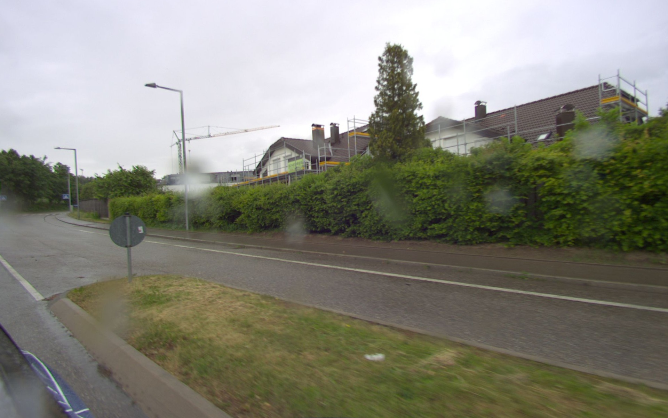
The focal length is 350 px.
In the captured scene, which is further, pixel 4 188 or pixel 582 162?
pixel 4 188

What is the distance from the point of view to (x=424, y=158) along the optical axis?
12.2 m

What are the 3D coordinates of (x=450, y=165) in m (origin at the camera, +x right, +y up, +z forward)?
(3.73, 1.26, 10.63)

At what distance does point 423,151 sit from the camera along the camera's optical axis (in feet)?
41.1

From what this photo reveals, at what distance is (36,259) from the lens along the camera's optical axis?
36.8 ft

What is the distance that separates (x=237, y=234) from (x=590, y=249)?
14.1 metres

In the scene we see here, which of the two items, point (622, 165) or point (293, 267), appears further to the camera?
point (293, 267)

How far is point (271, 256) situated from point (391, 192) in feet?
14.7

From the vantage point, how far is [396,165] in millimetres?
13106

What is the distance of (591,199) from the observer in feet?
26.3

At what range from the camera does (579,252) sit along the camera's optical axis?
829 cm

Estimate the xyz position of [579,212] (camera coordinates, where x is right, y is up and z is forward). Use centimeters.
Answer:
(602, -11, 833)

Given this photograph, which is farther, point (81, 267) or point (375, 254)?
point (375, 254)

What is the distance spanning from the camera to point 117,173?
37.3 metres

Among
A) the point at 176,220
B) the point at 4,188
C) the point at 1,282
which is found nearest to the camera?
the point at 1,282

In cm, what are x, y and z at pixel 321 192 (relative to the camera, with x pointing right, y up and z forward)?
(-27, 61, 1388)

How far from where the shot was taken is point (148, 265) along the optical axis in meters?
9.85

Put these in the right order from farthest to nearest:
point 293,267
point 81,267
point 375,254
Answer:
point 293,267 → point 375,254 → point 81,267

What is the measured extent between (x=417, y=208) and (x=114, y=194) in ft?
112

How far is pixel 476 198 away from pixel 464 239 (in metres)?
1.19

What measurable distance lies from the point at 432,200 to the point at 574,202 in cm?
364

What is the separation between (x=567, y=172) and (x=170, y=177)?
184ft

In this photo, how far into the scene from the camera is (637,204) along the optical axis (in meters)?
7.56
